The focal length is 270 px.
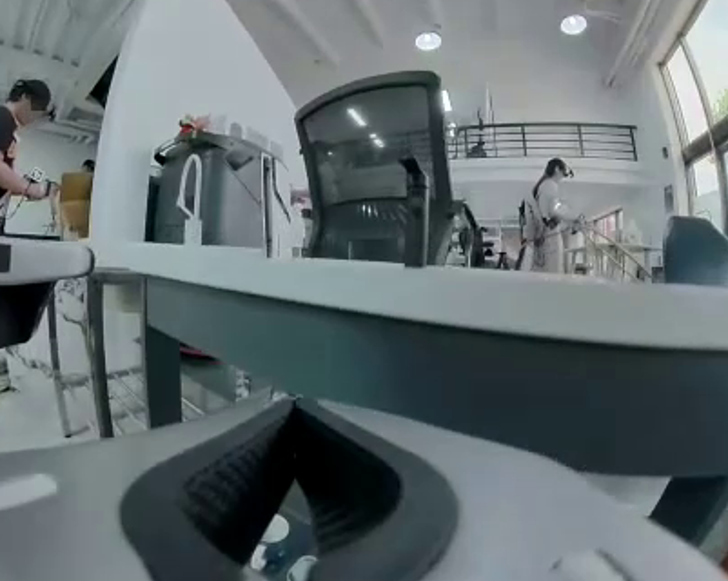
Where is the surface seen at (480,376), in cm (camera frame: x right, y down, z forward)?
(6.6, 4.8, 15.4)

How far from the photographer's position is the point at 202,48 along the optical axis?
1.717 metres

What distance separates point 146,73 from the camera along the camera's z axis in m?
0.871

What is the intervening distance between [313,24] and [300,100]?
6.557 feet

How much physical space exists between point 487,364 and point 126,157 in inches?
61.29

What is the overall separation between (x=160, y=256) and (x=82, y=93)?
3.798 m

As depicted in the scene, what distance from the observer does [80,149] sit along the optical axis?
2340mm

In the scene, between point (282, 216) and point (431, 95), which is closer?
point (431, 95)

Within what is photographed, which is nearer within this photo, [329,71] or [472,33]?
[472,33]

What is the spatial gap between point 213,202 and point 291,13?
532.5 cm

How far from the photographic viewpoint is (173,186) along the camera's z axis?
104.7cm

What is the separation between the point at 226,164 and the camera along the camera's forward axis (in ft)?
3.326

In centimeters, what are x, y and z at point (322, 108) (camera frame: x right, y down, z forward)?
(-10.4, -54.9, 72.0)

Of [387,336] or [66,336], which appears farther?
[66,336]

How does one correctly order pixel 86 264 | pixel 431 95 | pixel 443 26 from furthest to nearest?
1. pixel 443 26
2. pixel 431 95
3. pixel 86 264

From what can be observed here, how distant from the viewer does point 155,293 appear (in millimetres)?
313

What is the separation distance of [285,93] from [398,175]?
341.1cm

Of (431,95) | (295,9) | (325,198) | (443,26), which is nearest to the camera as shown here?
(431,95)

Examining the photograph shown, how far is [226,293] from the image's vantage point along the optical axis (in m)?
0.238

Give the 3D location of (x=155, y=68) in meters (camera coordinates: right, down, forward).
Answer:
(-1.052, -1.201, 0.910)

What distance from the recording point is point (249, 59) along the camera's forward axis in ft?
7.591

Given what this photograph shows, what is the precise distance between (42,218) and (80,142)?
1.352 metres

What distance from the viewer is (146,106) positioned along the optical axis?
0.933 metres
